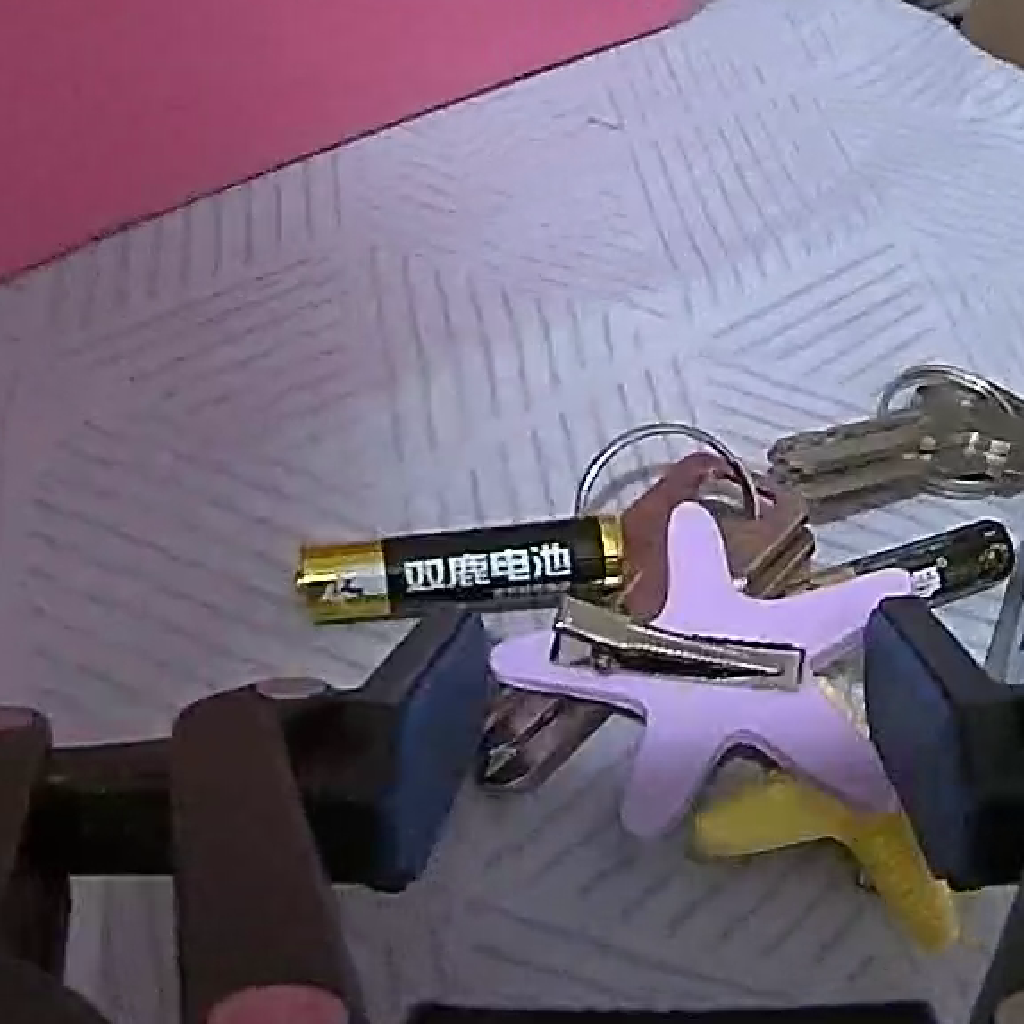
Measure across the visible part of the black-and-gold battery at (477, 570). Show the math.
Actual size ≈ 4.7 cm
Edge pixels: (296, 590), (627, 554)
Apparent size = √((627 − 296)² + (590 − 554)²) = 333 px
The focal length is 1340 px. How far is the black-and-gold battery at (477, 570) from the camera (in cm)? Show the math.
Depth = focal length × actual size / apparent size = 1340 × 4.7 / 333 = 18.9 cm
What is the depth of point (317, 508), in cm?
19.0
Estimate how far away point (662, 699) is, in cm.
15.7
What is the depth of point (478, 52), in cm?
25.3
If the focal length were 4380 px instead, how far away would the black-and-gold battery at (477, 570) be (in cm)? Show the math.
Depth = focal length × actual size / apparent size = 4380 × 4.7 / 333 = 61.8 cm
